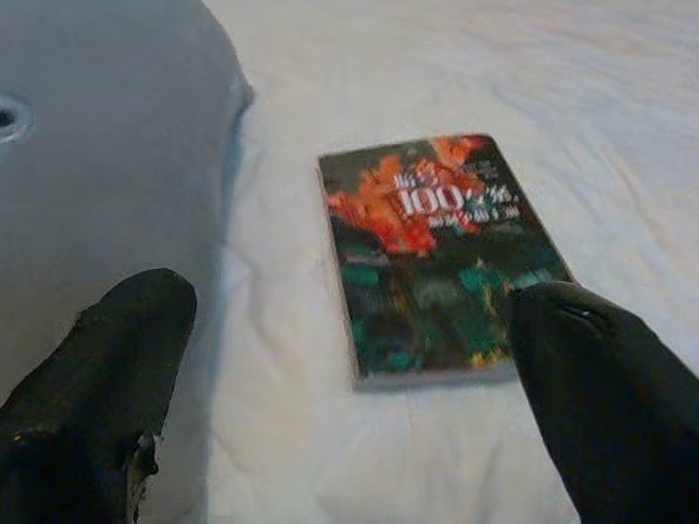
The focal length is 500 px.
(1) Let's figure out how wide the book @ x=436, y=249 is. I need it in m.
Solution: About 0.141 m.
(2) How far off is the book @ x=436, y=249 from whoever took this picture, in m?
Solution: 0.328 m or so.
